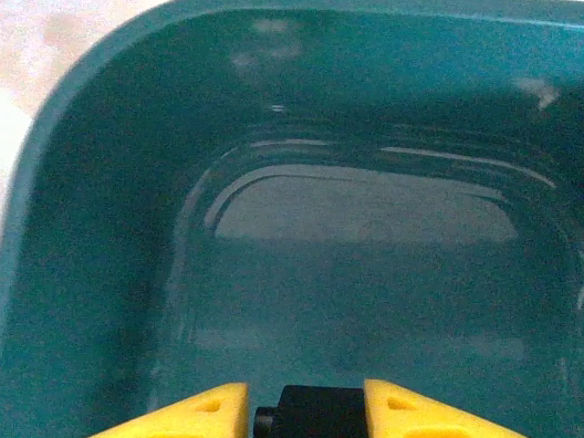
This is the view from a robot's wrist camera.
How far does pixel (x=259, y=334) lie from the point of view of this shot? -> about 14.3 cm
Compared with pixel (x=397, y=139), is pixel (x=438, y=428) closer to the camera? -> yes
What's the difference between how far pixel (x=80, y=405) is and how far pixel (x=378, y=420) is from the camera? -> about 4.4 cm
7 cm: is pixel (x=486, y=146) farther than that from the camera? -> yes
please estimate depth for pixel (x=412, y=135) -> about 13.4 cm
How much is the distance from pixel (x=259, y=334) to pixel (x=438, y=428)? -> about 8.3 cm
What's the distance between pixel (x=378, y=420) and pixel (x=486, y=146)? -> about 9.2 cm
